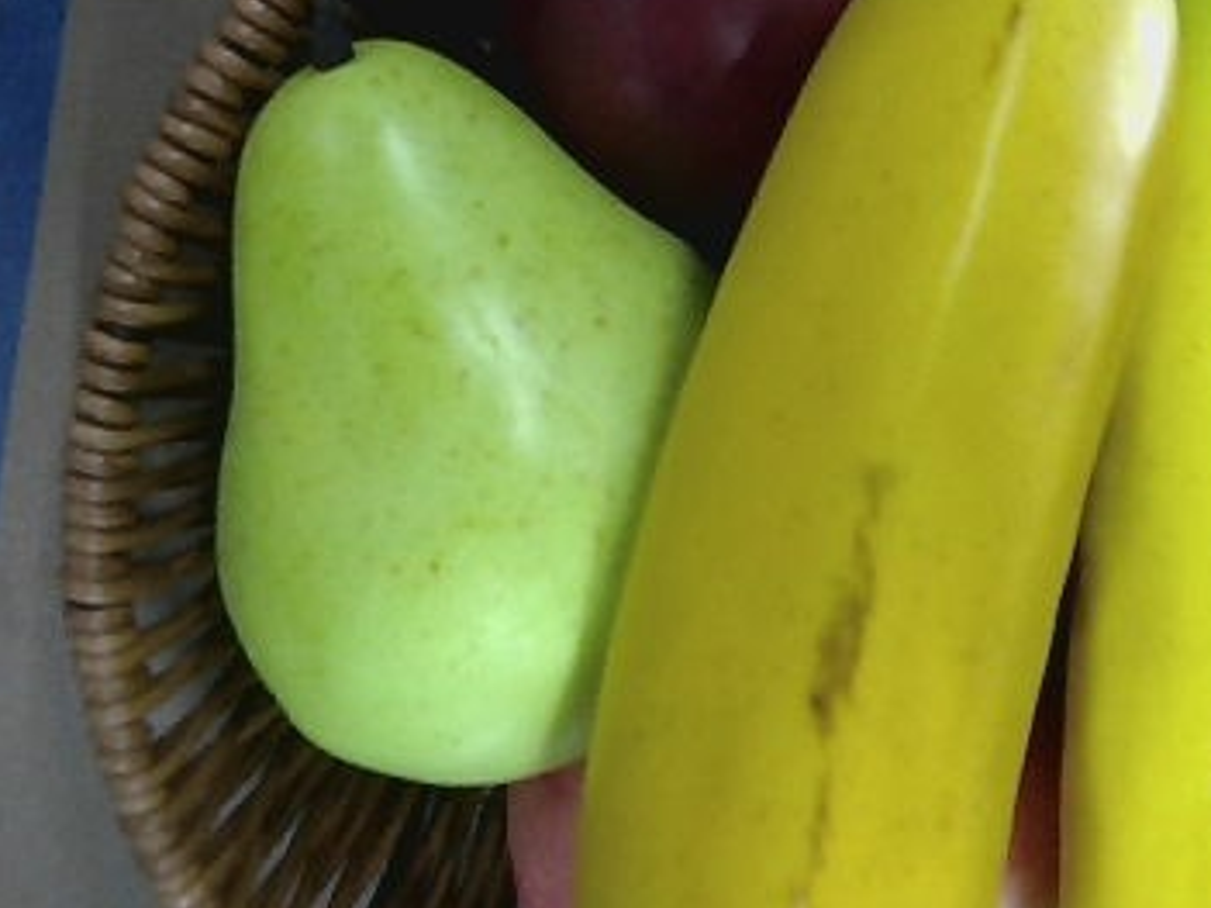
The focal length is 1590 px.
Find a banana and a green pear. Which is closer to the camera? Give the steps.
Banana: at (871, 474), depth ~ 15.4 cm
Green pear: at (464, 336), depth ~ 17.7 cm
Depths: 15.4 < 17.7
Closer: banana
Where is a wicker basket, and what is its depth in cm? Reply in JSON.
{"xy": [332, 892], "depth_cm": 22.6}
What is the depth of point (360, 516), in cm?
17.7
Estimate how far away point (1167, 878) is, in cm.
16.5
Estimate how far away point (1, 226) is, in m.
0.226
